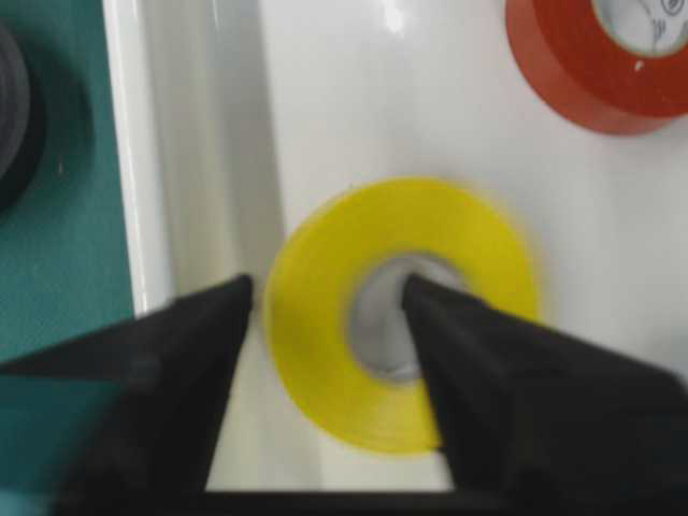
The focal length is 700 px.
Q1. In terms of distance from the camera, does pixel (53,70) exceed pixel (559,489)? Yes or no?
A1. Yes.

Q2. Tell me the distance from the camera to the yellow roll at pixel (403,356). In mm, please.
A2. About 202 millimeters.

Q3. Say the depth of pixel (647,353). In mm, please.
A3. About 220 millimeters.

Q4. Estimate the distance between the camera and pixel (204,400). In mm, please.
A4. About 127 millimeters.

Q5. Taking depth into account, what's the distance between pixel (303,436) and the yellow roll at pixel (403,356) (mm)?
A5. About 37 millimeters.

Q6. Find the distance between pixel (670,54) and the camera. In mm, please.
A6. About 215 millimeters.

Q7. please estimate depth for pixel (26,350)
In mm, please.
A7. About 193 millimeters.

